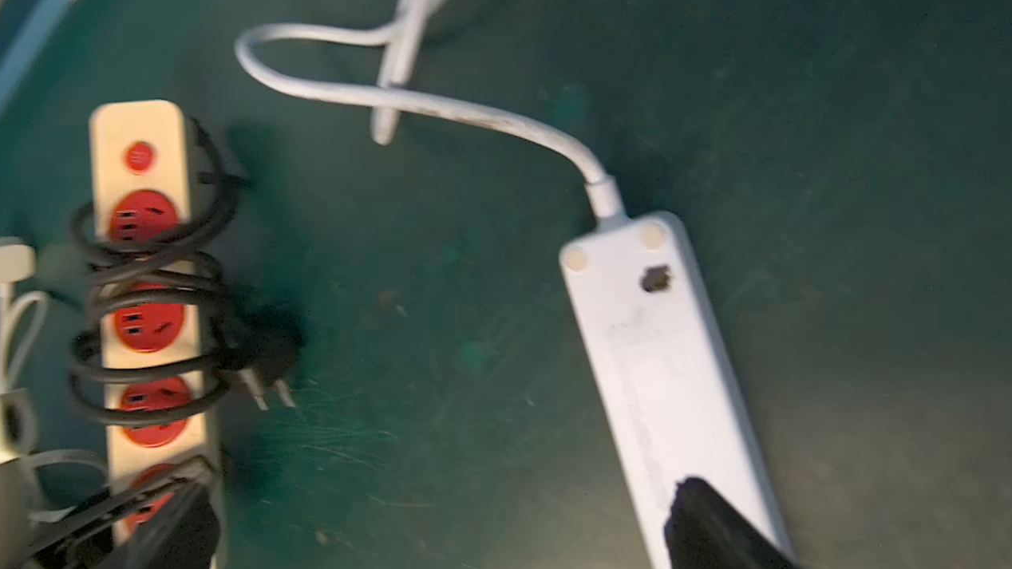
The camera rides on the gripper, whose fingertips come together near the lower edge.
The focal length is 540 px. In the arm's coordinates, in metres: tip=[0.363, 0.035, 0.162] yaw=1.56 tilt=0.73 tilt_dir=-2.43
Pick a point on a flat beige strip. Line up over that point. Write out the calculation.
Flat beige strip: at (140, 134)
Where the gripper would land: (603, 383)
Offset right in the picture ≈ -0.218 m
Offset up in the picture ≈ 0.102 m
Picture right, in the arm's axes = (cos(yaw), sin(yaw)) = (cos(1.56), sin(1.56)) = (0.011, 1.000)
Picture up, in the arm's axes = (-sin(yaw), cos(yaw)) = (-1.000, 0.011)
Move = offset right × picture right + offset up × picture up = -0.218 × (0.011, 1.000) + 0.102 × (-1.000, 0.011) = (-0.104, -0.217) m
Goal = tip + move = (0.363, 0.035) + (-0.104, -0.217) = (0.259, -0.182) m
Distance to move = √((-0.104)² + (-0.217)²) = 0.241 m
Already lined up (within 0.02 m)? 0.241 ≥ 0.02, so no
